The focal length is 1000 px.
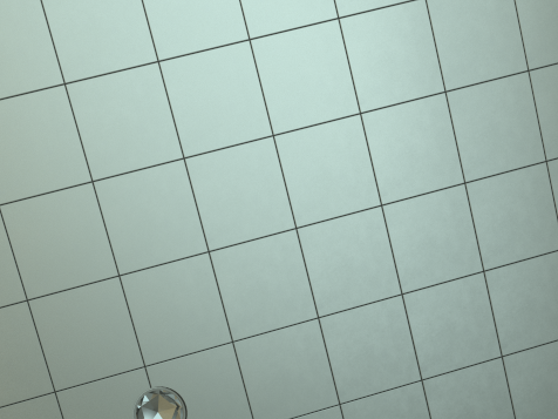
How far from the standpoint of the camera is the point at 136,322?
3.45 m

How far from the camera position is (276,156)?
362 cm

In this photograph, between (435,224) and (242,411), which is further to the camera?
(435,224)

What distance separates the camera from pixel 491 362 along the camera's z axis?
3721 mm

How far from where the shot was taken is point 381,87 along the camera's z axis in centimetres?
373

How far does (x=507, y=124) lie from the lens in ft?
12.5

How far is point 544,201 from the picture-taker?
3.82 meters

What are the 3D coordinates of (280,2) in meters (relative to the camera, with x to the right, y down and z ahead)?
(0.00, -0.67, 3.67)

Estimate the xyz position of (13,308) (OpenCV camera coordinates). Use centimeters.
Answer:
(-90, 33, 337)

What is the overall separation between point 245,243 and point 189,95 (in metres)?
0.53

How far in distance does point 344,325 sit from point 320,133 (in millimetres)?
671

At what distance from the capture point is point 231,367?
351 cm

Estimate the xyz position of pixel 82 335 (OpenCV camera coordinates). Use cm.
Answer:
(-67, 42, 341)

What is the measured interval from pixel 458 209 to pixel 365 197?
355mm

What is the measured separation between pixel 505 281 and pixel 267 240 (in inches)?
35.7

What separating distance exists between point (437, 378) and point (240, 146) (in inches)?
43.1

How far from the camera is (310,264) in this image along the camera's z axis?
3606mm

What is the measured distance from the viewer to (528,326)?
3764 millimetres

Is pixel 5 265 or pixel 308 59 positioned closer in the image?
pixel 5 265

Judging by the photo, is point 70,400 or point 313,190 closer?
point 70,400

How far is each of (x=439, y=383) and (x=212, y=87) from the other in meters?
1.32
